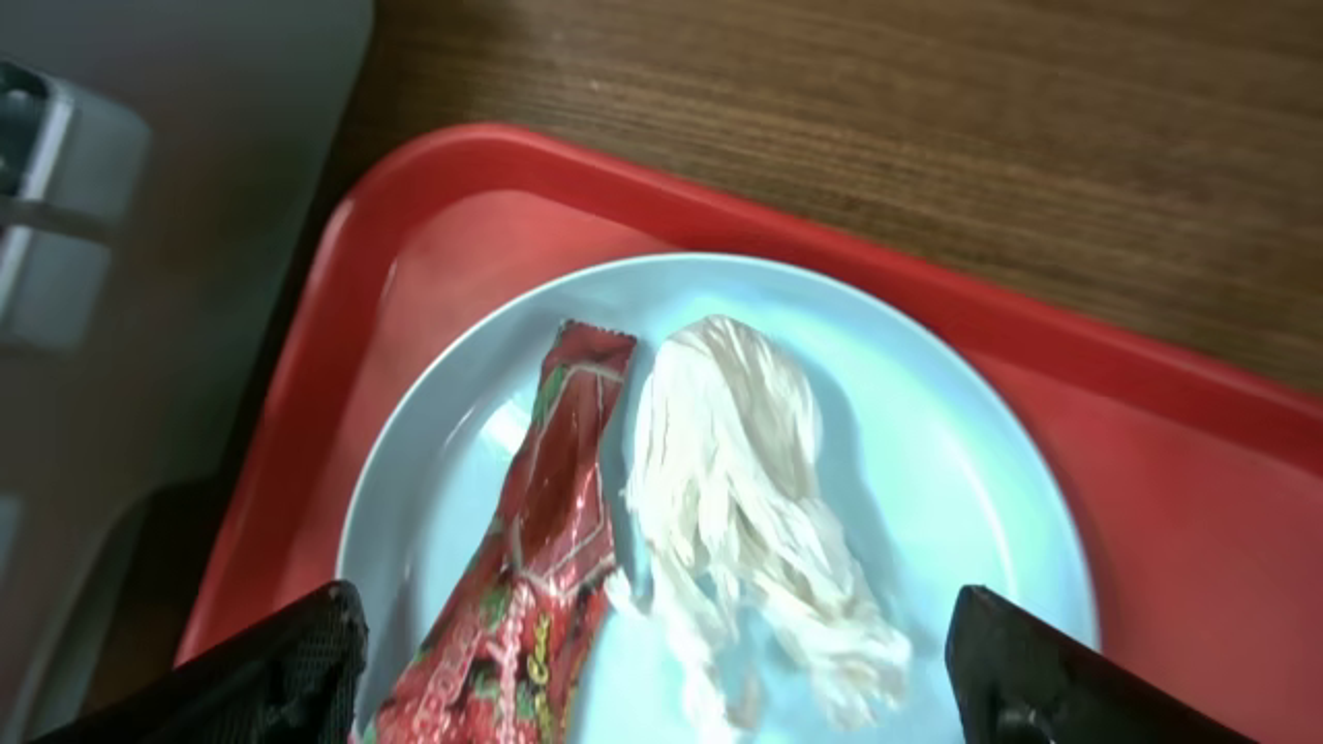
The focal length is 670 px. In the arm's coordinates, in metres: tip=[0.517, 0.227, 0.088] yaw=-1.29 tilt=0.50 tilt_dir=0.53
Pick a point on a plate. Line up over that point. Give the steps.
Plate: at (939, 486)
Spot straight below the gripper: (691, 531)
Error right in the image: about 0.059 m
Error up in the image: about 0.011 m
Image right, in the arm's axes = (cos(yaw), sin(yaw)) = (cos(-1.29), sin(-1.29)) = (0.277, -0.961)
Image up, in the arm's axes = (-sin(yaw), cos(yaw)) = (0.961, 0.277)
Move = error right * image right + error up * image up = 0.059 * (0.277, -0.961) + 0.011 * (0.961, 0.277) = (0.027, -0.054) m
Goal = tip + move = (0.517, 0.227) + (0.027, -0.054) = (0.544, 0.173) m
Distance to move = sqrt(0.027^2 + (-0.054)^2) = 0.060 m
Lined up before moving (within 0.02 m)? 0.060 >= 0.02, so no
